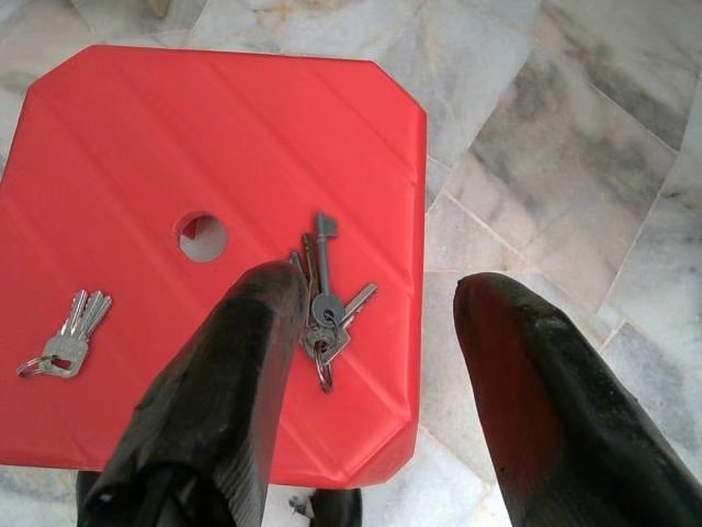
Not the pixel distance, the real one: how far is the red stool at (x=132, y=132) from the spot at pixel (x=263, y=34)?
Approximately 62.6 cm.

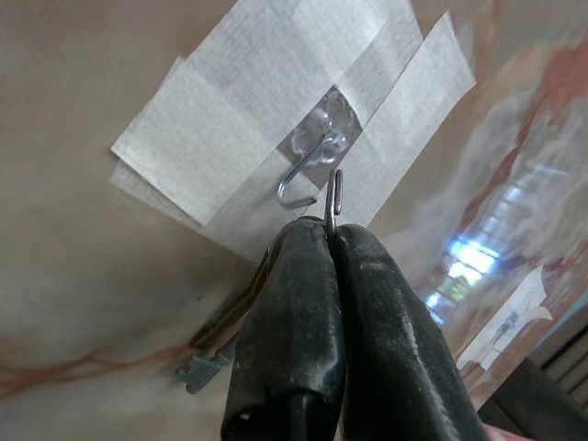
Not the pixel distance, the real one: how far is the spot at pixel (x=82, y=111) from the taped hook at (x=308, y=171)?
Approximately 6.1 cm.

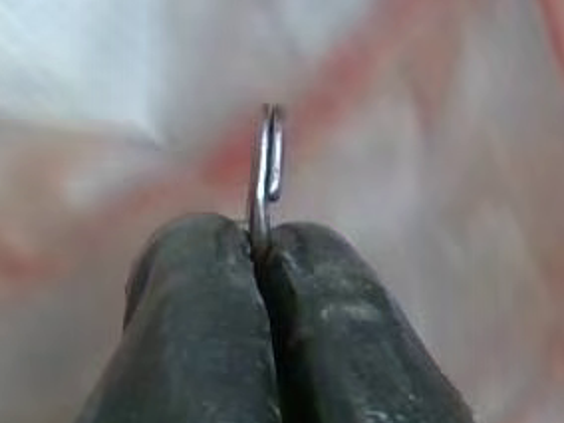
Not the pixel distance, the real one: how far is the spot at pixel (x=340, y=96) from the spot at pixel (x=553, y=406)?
Approximately 15.9 cm.

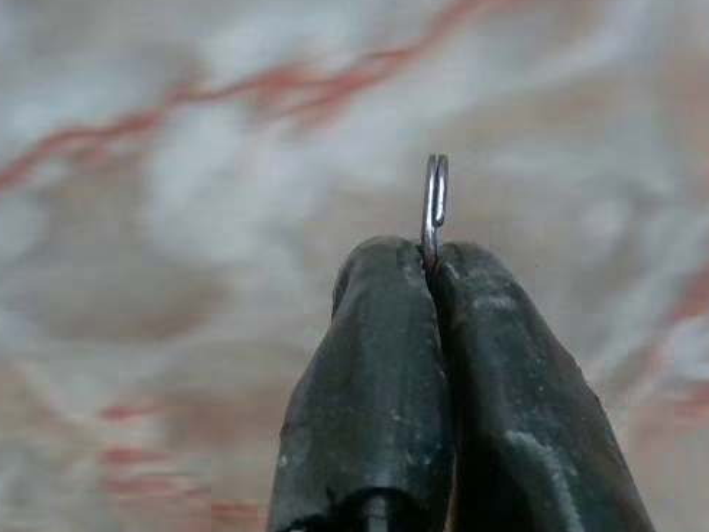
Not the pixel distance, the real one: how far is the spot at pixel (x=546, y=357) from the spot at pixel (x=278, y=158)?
Approximately 13.9 cm.

